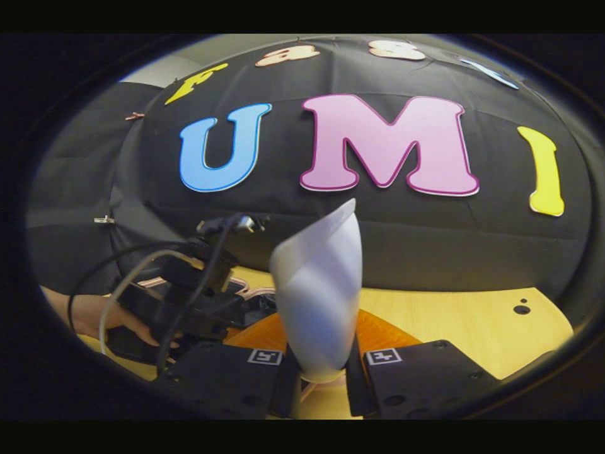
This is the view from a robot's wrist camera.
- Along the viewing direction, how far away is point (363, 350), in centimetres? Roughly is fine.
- The depth is 8 centimetres.
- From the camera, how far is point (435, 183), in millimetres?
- Point (435, 183) sits about 318 millimetres away.
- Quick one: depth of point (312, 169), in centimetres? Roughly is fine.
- About 40 centimetres from the camera.
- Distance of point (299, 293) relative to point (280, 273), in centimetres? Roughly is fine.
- That's roughly 1 centimetre.
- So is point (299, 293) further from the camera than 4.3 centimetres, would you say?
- yes
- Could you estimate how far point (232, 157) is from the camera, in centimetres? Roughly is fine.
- Close to 47 centimetres.
